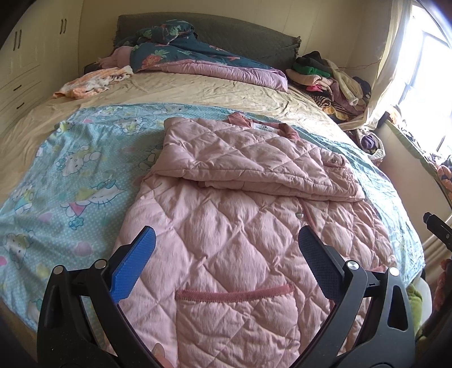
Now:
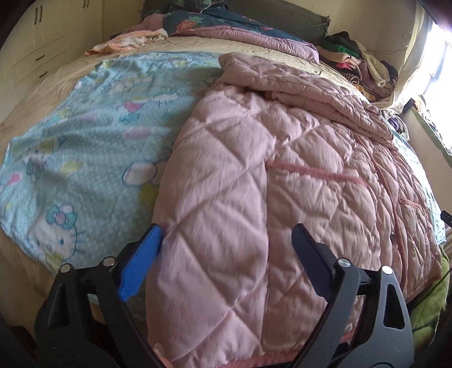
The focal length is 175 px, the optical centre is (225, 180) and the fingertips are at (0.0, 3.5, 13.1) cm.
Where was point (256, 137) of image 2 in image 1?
[168, 268]
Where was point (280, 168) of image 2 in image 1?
[187, 298]
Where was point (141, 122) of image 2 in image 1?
[86, 229]
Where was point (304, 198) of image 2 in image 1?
[205, 326]
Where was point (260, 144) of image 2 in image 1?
[172, 275]
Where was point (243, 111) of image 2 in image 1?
[165, 225]
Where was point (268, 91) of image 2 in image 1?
[201, 181]
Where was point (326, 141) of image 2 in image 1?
[254, 247]
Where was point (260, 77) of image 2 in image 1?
[191, 166]
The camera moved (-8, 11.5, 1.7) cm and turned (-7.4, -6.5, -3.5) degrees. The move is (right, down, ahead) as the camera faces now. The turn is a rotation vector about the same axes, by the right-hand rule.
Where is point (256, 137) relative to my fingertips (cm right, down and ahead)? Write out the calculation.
Match in image 1: (168, 268)
Lens distortion: too large to triangulate
Depth by eye ≈ 17.2 cm
Right of the camera ≈ 3.2 cm
Down from the camera ≈ -4.3 cm
From the fingertips = (right, down, depth) − fingertips = (3.2, -4.3, 17.2) − (0.0, 3.5, 13.1) = (3.2, -7.8, 4.1) cm
Would closing now pinch that exact spot? no
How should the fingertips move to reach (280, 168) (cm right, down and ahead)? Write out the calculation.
Match in image 1: (187, 298)
Lens distortion: too large to triangulate
Depth by eye ≈ 15.8 cm
Right of the camera = (x − centre x) × depth / focal length = (280 − 225) × 15.8 / 175 = 5.0 cm
Down from the camera = (y − centre y) × depth / focal length = (168 − 180) × 15.8 / 175 = -1.1 cm
From the fingertips = (right, down, depth) − fingertips = (5.0, -1.1, 15.8) − (0.0, 3.5, 13.1) = (5.0, -4.6, 2.7) cm
Would closing now pinch that exact spot? no
